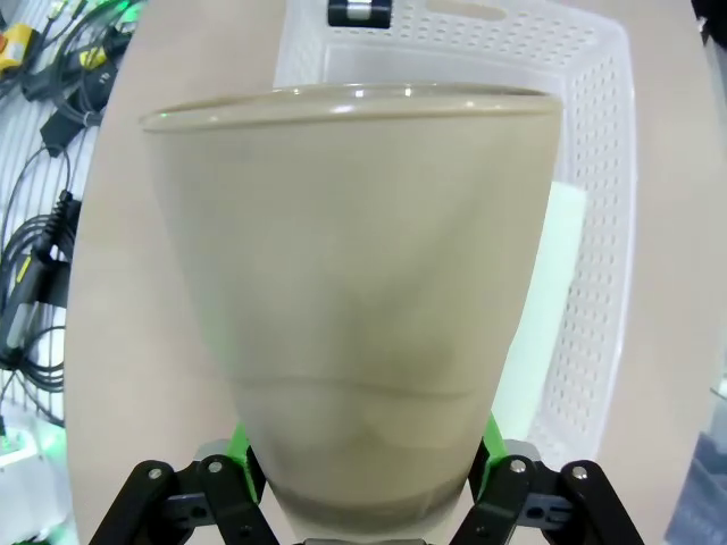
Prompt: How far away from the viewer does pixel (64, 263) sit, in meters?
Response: 0.431

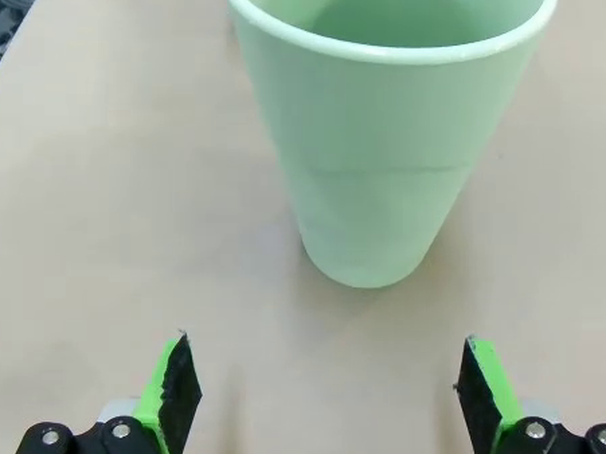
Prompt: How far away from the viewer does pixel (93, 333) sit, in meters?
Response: 0.234

